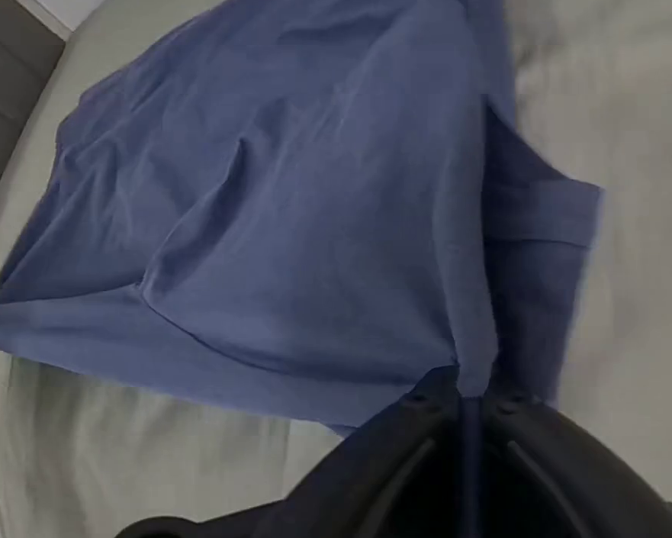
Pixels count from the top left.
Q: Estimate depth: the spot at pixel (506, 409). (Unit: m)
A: 0.083 m
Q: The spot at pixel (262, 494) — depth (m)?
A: 0.208 m
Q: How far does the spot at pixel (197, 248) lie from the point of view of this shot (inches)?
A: 9.2 in
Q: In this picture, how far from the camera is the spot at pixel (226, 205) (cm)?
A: 23.0 cm
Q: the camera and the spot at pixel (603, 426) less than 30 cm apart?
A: yes
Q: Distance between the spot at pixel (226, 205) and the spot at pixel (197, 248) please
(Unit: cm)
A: 2.8 cm
